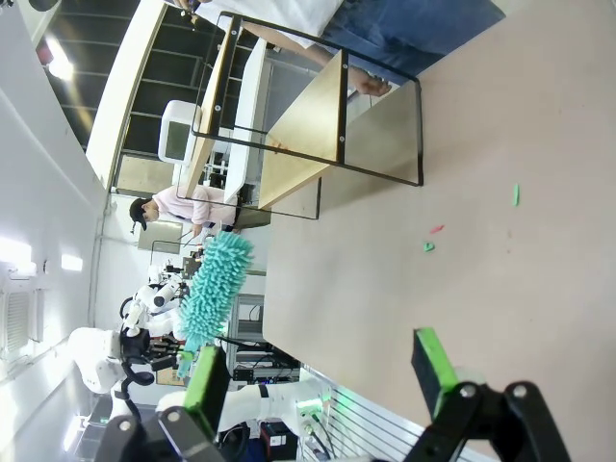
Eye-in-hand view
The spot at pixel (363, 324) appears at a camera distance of 646 mm.
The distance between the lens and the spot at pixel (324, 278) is 826 mm.
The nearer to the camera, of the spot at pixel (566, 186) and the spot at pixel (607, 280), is the spot at pixel (607, 280).
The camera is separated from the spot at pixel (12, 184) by 2025 mm.
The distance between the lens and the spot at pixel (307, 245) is 936 mm.
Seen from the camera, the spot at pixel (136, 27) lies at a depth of 4844 mm.
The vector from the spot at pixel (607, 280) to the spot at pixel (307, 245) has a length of 750 mm.
